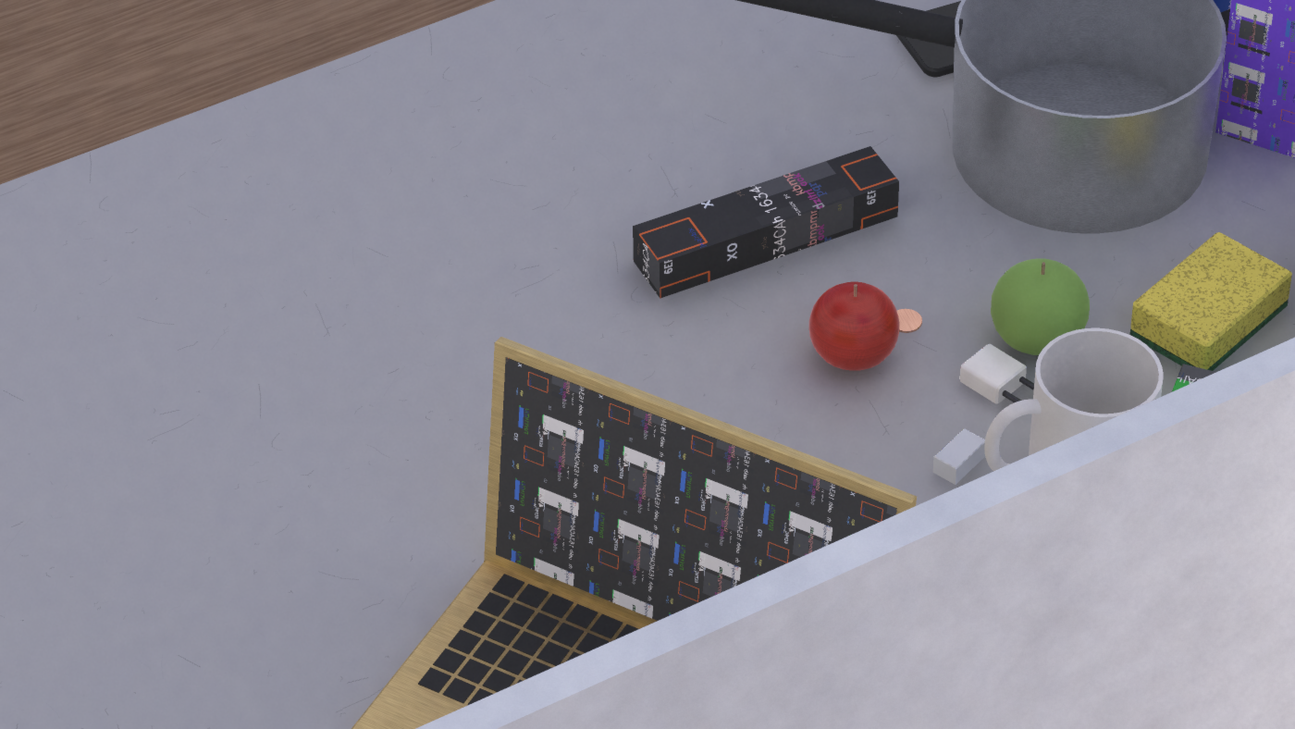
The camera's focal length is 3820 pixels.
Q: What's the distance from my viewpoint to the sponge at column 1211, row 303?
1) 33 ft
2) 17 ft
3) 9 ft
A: 3
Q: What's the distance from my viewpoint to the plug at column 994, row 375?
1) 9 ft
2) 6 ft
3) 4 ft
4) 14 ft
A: 1
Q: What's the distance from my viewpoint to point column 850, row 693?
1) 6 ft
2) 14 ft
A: 1
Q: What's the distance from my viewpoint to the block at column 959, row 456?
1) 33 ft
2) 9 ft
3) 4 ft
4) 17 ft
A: 2
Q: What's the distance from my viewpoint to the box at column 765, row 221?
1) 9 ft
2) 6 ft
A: 1
